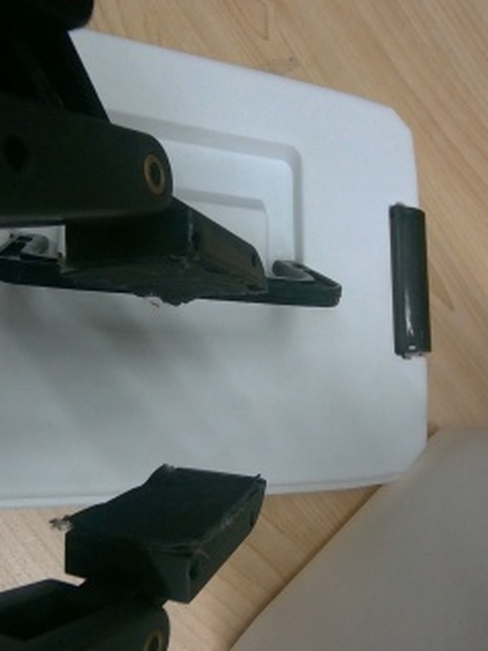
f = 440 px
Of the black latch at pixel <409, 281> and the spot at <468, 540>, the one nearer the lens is the spot at <468, 540>.
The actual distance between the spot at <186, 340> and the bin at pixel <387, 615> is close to 4.5 in.
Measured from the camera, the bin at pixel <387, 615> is 5.4 in away.
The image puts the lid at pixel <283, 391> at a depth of 7.0 in.
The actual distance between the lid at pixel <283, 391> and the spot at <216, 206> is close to 3.1 in.
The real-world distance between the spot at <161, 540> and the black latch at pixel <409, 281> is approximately 6.3 in.
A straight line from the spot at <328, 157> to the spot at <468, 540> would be 6.3 in long.
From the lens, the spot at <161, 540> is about 2.9 in away.
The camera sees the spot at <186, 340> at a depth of 6.7 in.
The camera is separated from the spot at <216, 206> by 7.2 in.
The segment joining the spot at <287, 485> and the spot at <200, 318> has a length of 2.9 in.
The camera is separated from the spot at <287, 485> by 6.8 in.
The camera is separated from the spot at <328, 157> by 7.8 in.
